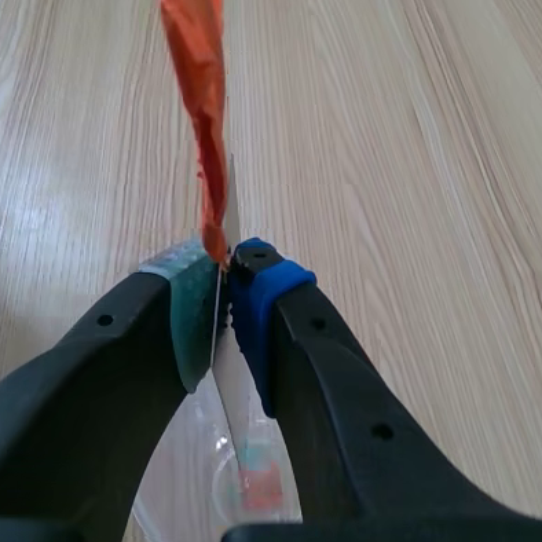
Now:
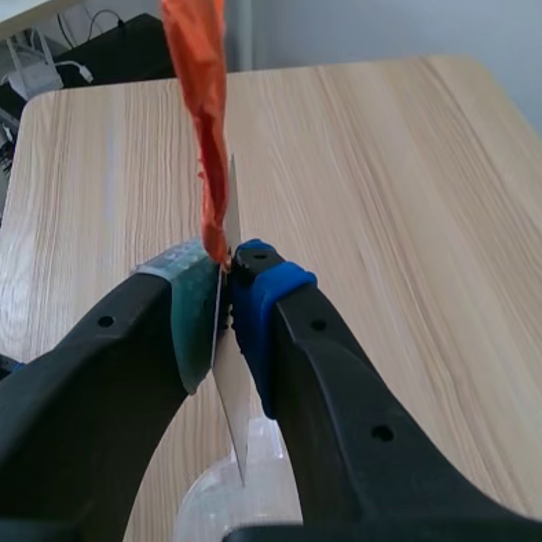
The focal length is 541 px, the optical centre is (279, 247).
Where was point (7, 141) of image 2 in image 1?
hidden
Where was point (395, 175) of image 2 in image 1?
[467, 35]
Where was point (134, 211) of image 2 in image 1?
[137, 57]
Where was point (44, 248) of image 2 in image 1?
[24, 92]
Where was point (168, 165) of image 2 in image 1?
hidden
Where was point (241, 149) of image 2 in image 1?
out of view
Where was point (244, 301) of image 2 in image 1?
on the gripper
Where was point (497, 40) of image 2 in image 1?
out of view
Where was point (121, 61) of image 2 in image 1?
out of view
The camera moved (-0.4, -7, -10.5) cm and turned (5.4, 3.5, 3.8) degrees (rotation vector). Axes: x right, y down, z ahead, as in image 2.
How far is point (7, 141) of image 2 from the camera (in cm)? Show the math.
Same point in image 1: hidden, so can't triangulate
Depth ~ 113.9 cm
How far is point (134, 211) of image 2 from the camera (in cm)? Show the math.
Same point in image 1: (137, 57)
Lens distortion: small
With the camera's turn undone = (137, 57) rotated by (-5.4, -3.5, -3.8) degrees = (95, 120)
Disparity in y = 120 - 211 = -91 px
Pixels from centre = 120 - 247 = -127 px
Depth = (focal length * move down - pixels from centre * move ahead) / disparity = (541 * (-7) - (-127) * (-10.5)) / (-91) = (-3787 - 1333.5) / (-91) = -5120.5 / (-91) = 56.3 cm
